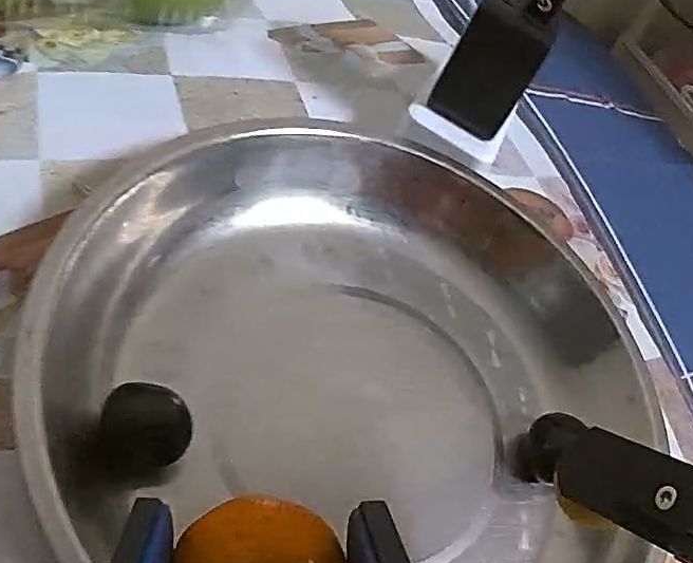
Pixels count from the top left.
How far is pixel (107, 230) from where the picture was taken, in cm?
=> 19.8 cm
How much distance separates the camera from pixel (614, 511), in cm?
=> 13.3 cm
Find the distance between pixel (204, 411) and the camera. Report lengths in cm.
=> 20.3 cm
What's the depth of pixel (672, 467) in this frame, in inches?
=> 4.9 in
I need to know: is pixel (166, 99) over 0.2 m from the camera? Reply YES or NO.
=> YES
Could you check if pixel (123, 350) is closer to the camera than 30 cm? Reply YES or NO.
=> YES
